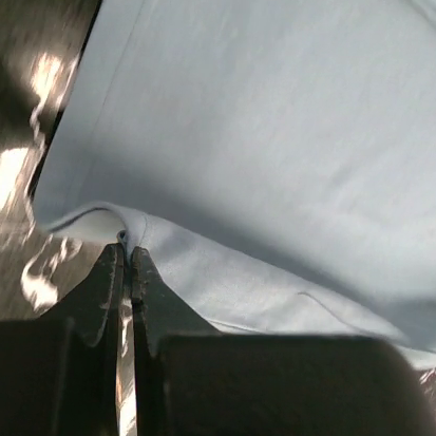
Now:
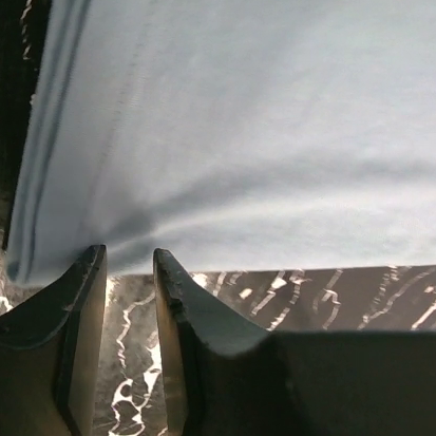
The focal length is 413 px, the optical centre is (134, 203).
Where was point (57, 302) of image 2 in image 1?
on the gripper
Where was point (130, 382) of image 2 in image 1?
hidden
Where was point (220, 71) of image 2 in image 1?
out of view
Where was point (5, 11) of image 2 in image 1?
out of view
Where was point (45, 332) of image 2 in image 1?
on the gripper
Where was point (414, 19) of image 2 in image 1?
out of view
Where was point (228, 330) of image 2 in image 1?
on the gripper
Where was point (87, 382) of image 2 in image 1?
on the gripper
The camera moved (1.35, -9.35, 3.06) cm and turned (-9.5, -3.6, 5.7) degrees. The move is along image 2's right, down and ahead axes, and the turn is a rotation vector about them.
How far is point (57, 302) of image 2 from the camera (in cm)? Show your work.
In image 1: it moves with the camera, so can't triangulate
Estimated depth ≈ 9.2 cm
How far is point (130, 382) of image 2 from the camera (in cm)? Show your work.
In image 1: hidden, so can't triangulate
Estimated depth ≈ 22.3 cm
